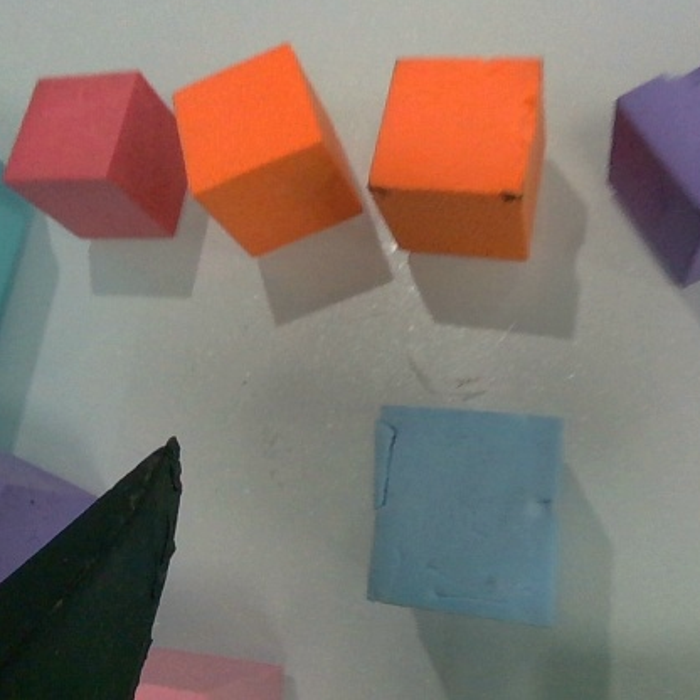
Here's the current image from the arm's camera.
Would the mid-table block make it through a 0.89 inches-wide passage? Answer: No
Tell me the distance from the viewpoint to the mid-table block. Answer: 8.0 inches
